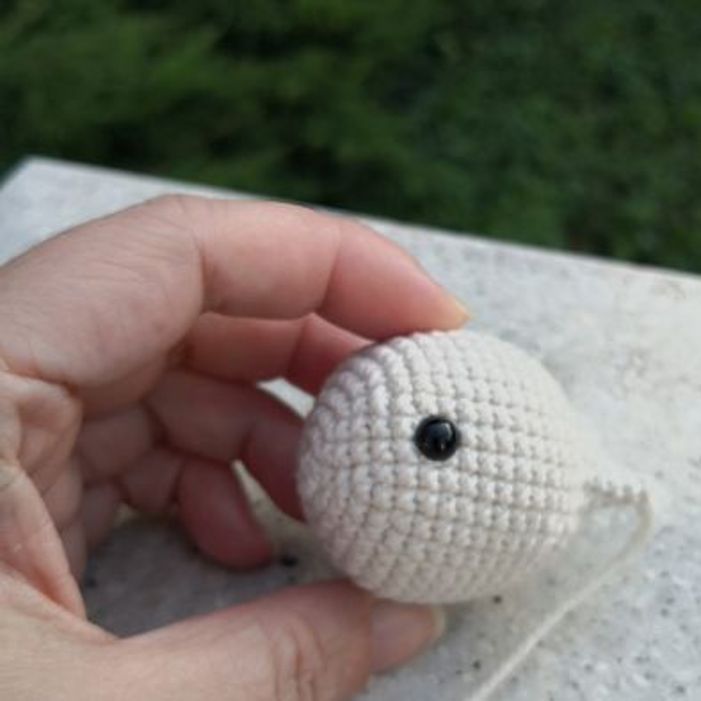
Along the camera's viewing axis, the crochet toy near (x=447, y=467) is 303 mm out.
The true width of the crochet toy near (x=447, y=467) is 44 mm.
